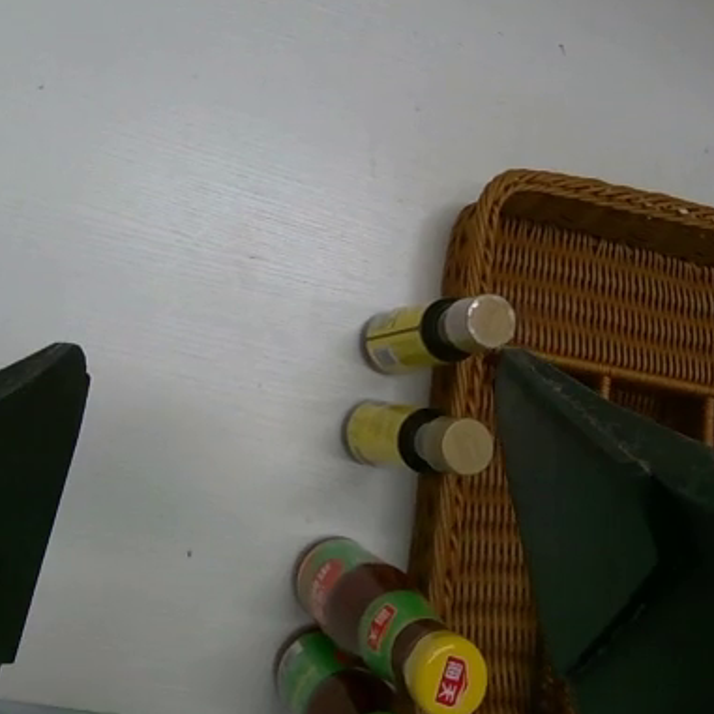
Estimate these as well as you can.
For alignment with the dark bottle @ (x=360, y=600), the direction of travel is right.
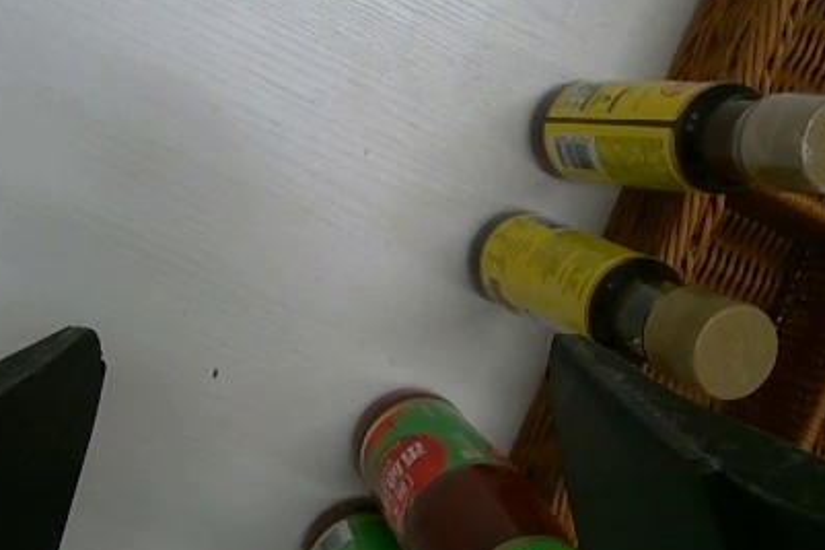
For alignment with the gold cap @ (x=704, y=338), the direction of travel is right.
